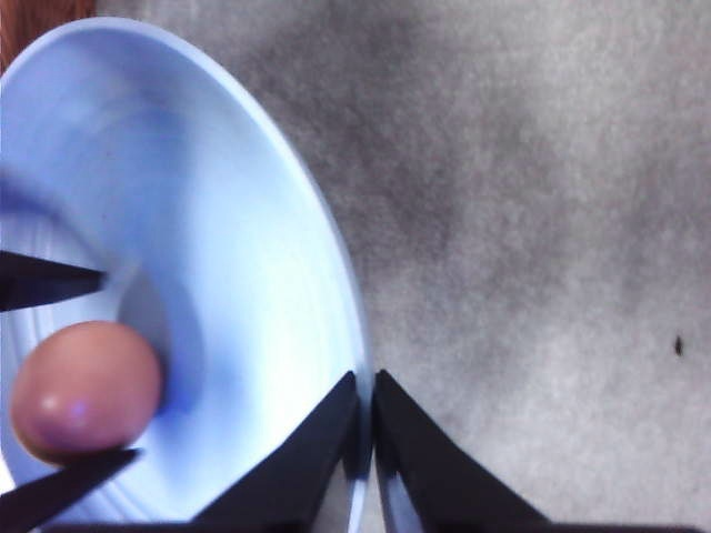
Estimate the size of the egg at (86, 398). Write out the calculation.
Physical size ≈ 4.2 cm
Endpoints: (66, 328), (102, 450)
Size in the image = √((102 - 66)² + (450 - 328)²) = 127 px
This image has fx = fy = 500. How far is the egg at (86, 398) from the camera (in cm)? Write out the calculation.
Distance from the camera = focal length × physical size / size in the image = 500 × 4.2 / 127 = 16.5 cm
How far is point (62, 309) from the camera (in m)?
0.195
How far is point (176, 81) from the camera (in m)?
0.137
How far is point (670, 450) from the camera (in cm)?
15.2
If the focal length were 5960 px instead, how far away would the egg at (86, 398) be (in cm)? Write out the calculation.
Distance from the camera = focal length × physical size / size in the image = 5960 × 4.2 / 127 = 197.1 cm
